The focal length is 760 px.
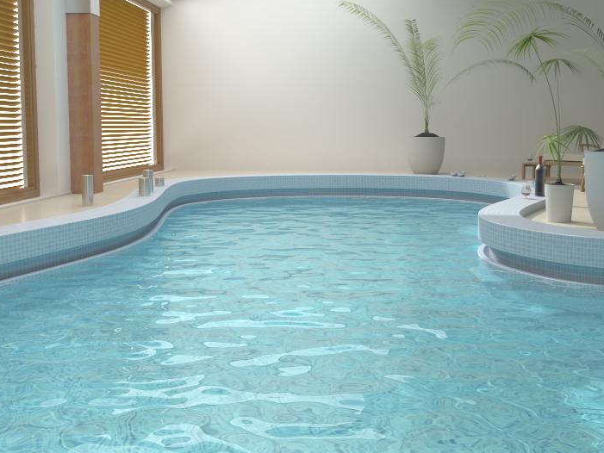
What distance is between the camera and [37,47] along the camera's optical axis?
897 centimetres

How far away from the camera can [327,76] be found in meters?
14.0

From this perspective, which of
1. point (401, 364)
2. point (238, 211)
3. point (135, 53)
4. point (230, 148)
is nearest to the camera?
point (401, 364)

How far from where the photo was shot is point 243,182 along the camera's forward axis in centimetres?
1148

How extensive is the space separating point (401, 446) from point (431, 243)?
15.0 ft

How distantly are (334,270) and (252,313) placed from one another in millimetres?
1409

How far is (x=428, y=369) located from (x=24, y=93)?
713cm

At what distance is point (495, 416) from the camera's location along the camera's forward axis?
290 centimetres

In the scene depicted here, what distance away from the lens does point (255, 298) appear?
16.1 feet

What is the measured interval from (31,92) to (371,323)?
20.4 feet

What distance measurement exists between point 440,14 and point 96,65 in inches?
268

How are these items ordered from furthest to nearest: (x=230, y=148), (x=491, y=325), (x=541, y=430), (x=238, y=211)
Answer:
(x=230, y=148) > (x=238, y=211) > (x=491, y=325) > (x=541, y=430)

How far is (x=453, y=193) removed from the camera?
1125 centimetres

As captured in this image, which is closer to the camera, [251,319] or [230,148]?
[251,319]

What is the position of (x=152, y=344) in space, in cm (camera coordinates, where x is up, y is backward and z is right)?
(-59, -392, -75)

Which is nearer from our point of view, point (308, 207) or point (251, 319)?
point (251, 319)

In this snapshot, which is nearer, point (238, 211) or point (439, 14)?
point (238, 211)

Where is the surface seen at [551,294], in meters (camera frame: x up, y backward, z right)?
(-0.44, -4.94, 1.63)

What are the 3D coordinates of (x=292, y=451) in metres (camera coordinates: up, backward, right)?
(-0.76, -2.62, -0.03)

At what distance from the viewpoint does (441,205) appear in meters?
10.4

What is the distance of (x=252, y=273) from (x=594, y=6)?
10.4 m

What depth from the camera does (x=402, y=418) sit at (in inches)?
114

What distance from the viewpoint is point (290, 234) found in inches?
304
